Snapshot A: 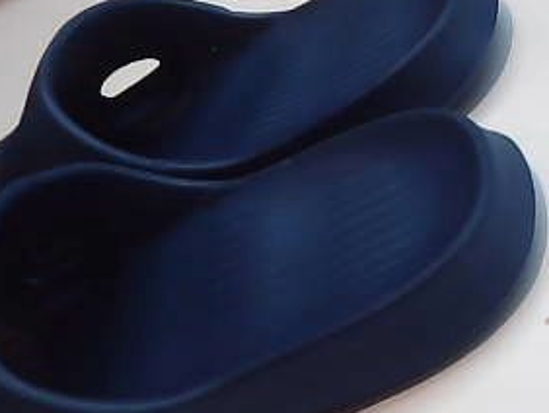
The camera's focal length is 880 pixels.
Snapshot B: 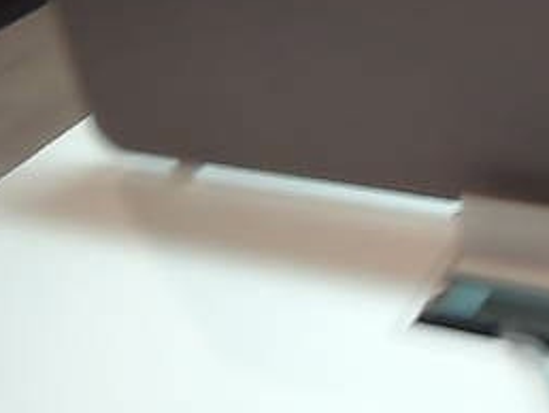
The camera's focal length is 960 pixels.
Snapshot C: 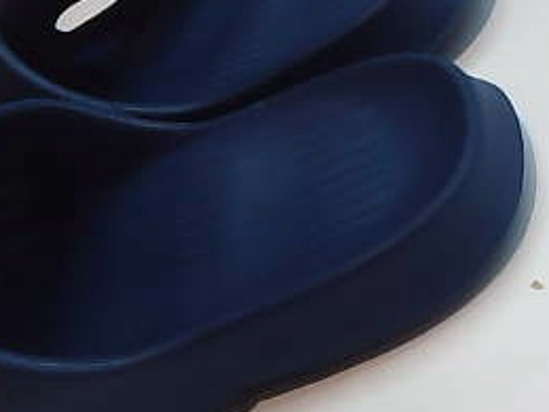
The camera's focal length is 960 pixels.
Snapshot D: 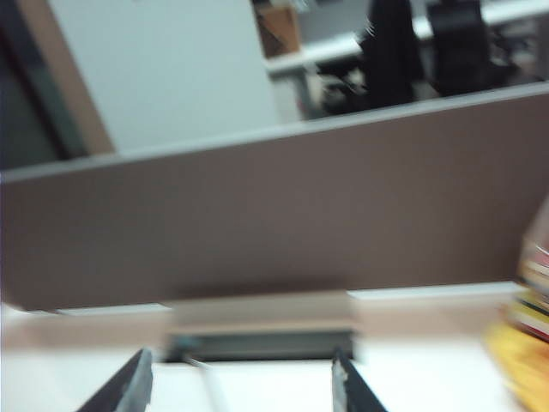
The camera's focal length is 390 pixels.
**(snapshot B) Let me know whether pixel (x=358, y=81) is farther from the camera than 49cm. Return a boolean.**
True

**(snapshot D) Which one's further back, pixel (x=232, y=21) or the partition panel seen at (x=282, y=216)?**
pixel (x=232, y=21)

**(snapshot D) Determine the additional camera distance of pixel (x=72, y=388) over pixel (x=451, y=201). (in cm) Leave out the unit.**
12.0

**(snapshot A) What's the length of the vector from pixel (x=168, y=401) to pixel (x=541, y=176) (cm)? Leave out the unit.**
12.4

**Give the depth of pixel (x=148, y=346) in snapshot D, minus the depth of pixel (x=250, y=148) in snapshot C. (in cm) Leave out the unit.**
48.0

